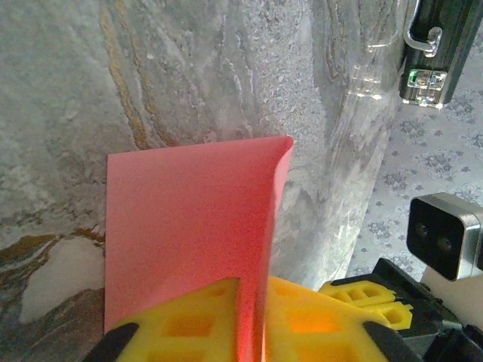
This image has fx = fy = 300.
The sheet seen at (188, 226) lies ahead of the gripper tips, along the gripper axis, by 1.1 cm.
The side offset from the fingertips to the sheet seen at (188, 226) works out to 2.0 cm left.
